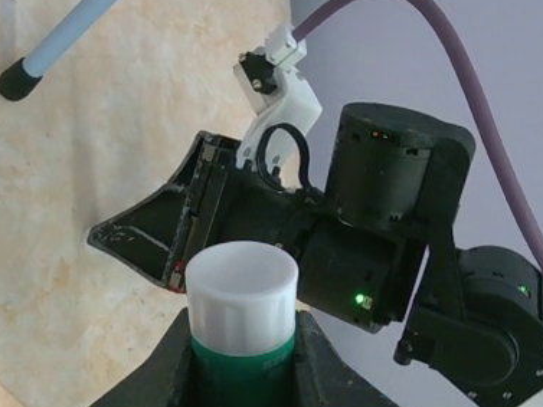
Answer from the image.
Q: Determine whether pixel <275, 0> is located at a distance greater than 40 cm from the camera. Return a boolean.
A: True
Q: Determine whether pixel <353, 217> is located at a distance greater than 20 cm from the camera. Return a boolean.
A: True
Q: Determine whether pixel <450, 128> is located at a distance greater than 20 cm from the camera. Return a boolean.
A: True
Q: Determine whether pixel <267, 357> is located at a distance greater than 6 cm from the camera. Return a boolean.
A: True
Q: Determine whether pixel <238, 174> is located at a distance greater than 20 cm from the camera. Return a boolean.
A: True
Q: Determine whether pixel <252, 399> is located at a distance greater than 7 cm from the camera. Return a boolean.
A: True
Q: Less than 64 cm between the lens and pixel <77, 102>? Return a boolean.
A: True
